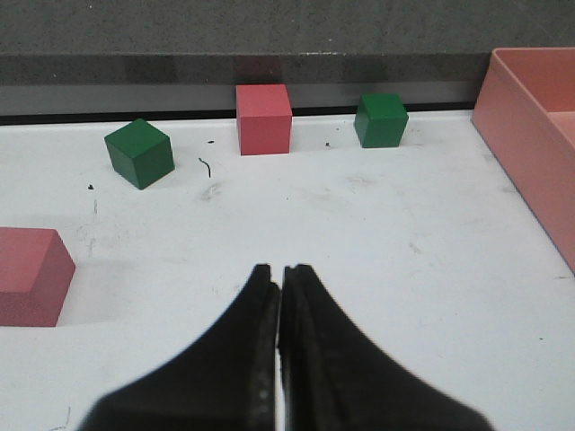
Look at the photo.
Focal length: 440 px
Looking through the camera, the point at (127, 130) is about 47.2 cm away.
The camera is separated from the point at (475, 359) by 38.4 cm.
Relative to the camera, the point at (481, 248) sits at a depth of 46.6 cm.
